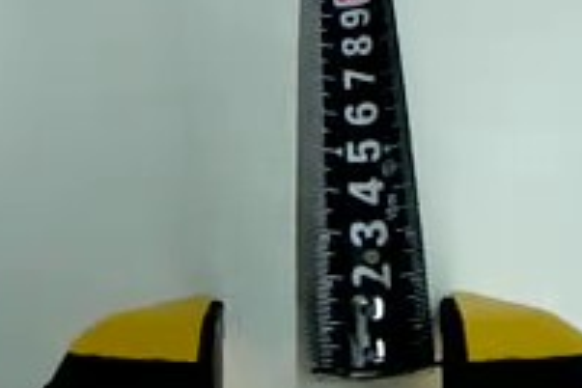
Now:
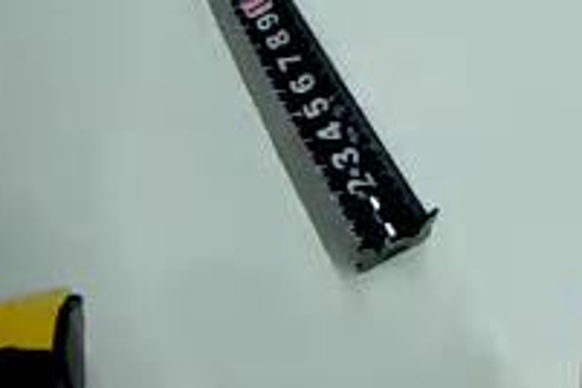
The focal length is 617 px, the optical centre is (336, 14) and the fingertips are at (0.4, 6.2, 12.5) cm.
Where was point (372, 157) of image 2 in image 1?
[401, 246]
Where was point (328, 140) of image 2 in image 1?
[359, 200]
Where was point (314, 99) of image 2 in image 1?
[365, 140]
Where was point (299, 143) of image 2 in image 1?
[323, 186]
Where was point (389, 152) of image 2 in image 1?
[436, 240]
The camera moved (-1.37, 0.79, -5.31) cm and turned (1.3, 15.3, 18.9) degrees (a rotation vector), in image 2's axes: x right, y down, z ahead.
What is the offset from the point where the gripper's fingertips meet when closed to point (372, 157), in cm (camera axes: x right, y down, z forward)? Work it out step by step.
Match in image 1: (401, 246)
Lens distortion: noticeable, but triangulation still works here
Corrected for the turn = (401, 246) rotated by (-1.3, -15.3, -18.9) degrees = (313, 253)
Parallax in y = 253 − 157 = 96 px
Pixels from centre = 253 − 14 = 239 px
Depth = (focal length × move down − pixels from centre × move ahead) / parallax = (617 × 0.79 − 239 × (-5.31)) / 96 = (487.43 − (-1269.09)) / 96 = 1756.52 / 96 = 18.3 cm
Right of the camera = (x − centre x) × depth / focal length = (372 − 336) × 18.3 / 617 = 1.1 cm
Down from the camera = (y − centre y) × depth / focal length = (157 − 14) × 18.3 / 617 = 4.2 cm
Offset = (right, down, depth) − fingertips = (1.1, 4.2, 18.3) − (0.4, 6.2, 12.5) = (0.7, -2.0, 5.8) cm
Between the fingers? no
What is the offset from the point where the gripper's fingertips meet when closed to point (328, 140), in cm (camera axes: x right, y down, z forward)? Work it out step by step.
Match in image 1: (359, 200)
Lens distortion: small
Corrected for the turn = (359, 200) rotated by (-1.3, -15.3, -18.9) degrees = (258, 227)
Parallax in y = 227 − 140 = 87 px
Pixels from centre = 227 − 14 = 213 px
Depth = (focal length × move down − pixels from centre × move ahead) / parallax = (617 × 0.79 − 213 × (-5.31)) / 87 = (487.43 − (-1131.03)) / 87 = 1618.46 / 87 = 18.6 cm
Right of the camera = (x − centre x) × depth / focal length = (328 − 336) × 18.6 / 617 = -0.2 cm
Down from the camera = (y − centre y) × depth / focal length = (140 − 14) × 18.6 / 617 = 3.8 cm
Offset = (right, down, depth) − fingertips = (-0.2, 3.8, 18.6) − (0.4, 6.2, 12.5) = (-0.6, -2.4, 6.1) cm
Between the fingers? no
